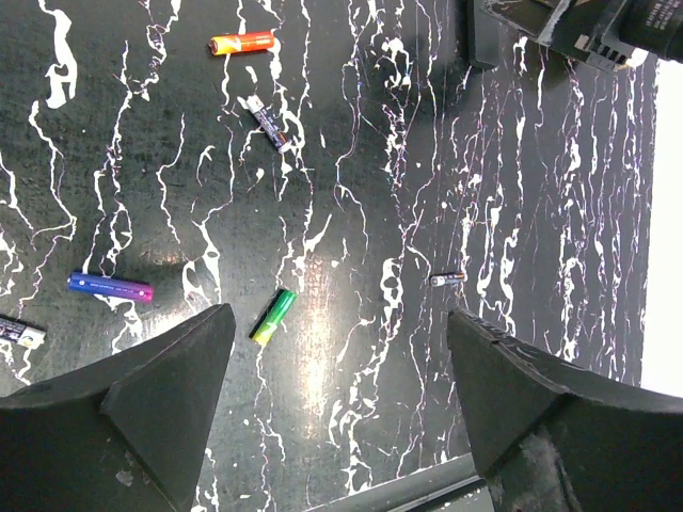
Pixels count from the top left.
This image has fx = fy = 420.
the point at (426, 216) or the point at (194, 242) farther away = point at (426, 216)
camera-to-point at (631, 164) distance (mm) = 635
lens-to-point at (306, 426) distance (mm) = 322
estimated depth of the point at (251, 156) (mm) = 287
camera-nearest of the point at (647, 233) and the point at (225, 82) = point at (225, 82)
